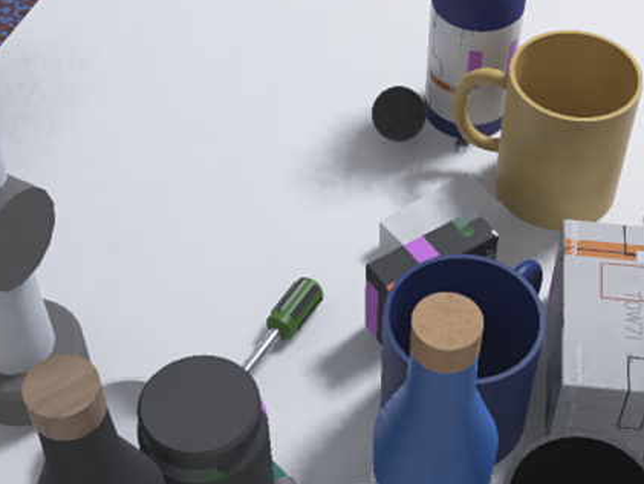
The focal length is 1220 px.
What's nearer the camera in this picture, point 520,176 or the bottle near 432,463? The bottle near 432,463
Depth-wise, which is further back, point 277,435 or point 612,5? Point 612,5
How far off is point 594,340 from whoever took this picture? 0.688 metres
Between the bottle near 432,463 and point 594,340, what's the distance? 0.179 metres
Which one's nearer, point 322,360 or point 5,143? Point 322,360
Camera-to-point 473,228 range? 0.762 metres
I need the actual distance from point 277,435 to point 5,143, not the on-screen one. 0.318 metres
